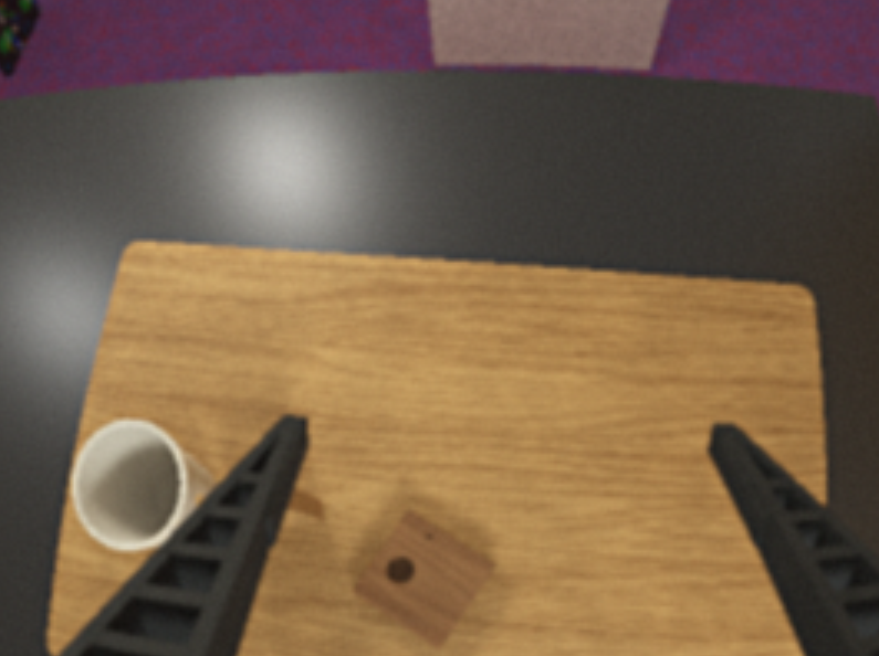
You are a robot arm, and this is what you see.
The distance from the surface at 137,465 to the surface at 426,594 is 22.8 centimetres.
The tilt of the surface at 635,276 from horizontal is 3 deg.
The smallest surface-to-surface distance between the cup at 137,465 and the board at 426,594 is 11.5 centimetres.
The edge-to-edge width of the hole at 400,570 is 2.0 centimetres.
